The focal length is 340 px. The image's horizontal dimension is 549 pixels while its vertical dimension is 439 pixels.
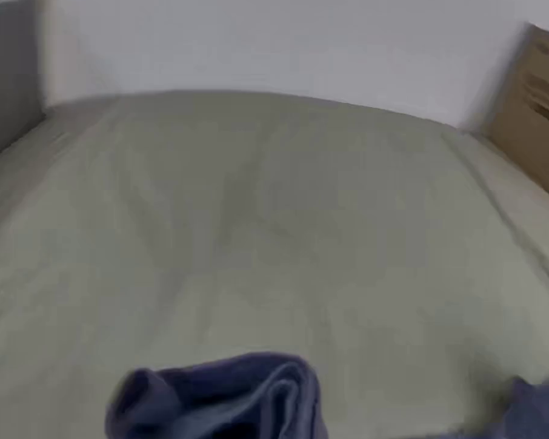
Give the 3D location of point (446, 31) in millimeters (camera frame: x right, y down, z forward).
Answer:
(520, -649, 949)

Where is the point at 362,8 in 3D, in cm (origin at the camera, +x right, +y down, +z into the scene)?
(23.6, -64.8, 91.1)

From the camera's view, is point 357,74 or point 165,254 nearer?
point 165,254

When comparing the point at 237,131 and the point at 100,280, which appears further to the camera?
the point at 237,131

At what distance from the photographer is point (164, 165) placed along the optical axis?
0.56 metres

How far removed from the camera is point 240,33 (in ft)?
3.06

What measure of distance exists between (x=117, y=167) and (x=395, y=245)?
1.479 feet

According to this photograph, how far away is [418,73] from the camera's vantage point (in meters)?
1.03

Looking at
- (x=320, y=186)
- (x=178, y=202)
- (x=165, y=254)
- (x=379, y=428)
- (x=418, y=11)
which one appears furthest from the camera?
(x=418, y=11)

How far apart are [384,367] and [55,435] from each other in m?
0.28

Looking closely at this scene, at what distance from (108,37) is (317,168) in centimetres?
77.5

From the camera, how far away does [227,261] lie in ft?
1.22

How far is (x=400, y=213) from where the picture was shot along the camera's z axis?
0.51 meters

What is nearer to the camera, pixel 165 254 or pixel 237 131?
pixel 165 254

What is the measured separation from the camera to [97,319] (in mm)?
290

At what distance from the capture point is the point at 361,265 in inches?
15.45

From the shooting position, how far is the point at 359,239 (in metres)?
0.44

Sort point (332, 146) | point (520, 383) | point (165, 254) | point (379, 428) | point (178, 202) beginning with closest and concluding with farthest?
point (379, 428) → point (520, 383) → point (165, 254) → point (178, 202) → point (332, 146)

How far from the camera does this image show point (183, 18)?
88.5cm

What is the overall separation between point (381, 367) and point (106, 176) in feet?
1.58

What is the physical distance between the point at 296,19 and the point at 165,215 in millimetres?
782

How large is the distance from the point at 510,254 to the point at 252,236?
40.8cm

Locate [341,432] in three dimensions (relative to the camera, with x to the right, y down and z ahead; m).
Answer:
(0.050, 0.160, 0.222)
